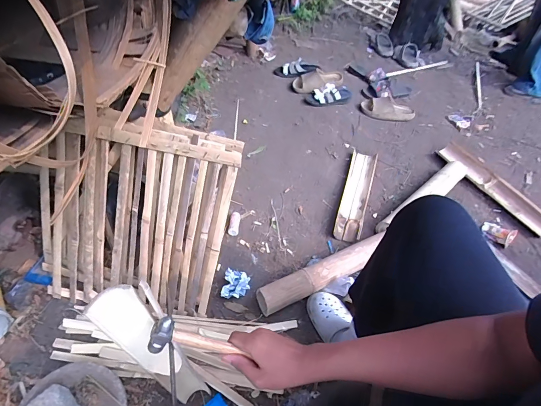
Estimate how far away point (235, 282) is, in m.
0.95
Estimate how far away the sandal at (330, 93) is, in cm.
160.4
